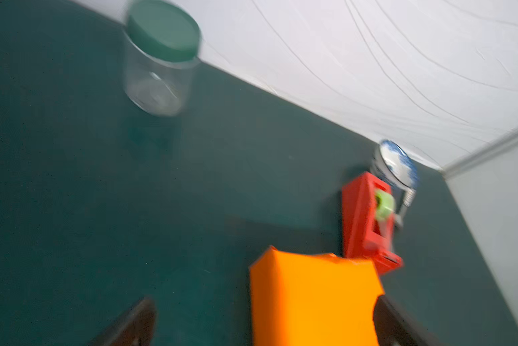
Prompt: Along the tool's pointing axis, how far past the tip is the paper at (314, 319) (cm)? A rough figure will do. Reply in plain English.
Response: 7 cm along the approach axis.

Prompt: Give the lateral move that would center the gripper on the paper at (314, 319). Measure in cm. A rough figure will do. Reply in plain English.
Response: Something like 5 cm to the right.

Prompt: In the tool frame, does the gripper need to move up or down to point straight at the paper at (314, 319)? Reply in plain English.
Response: It's down.

